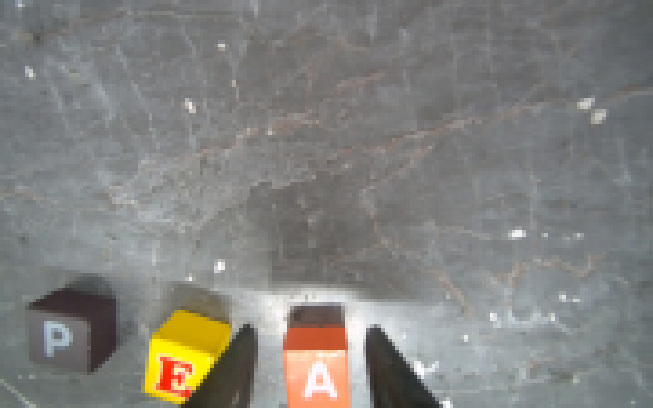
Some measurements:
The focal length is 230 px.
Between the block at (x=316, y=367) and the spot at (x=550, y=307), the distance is 110mm.
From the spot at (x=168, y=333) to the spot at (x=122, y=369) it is 54mm.
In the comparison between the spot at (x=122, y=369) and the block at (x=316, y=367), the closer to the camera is the block at (x=316, y=367).
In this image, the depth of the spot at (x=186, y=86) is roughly 95mm.
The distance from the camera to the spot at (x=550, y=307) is 105mm.
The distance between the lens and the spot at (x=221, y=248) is 107mm.
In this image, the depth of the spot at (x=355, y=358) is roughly 114mm.
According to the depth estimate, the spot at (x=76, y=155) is 103mm from the camera.
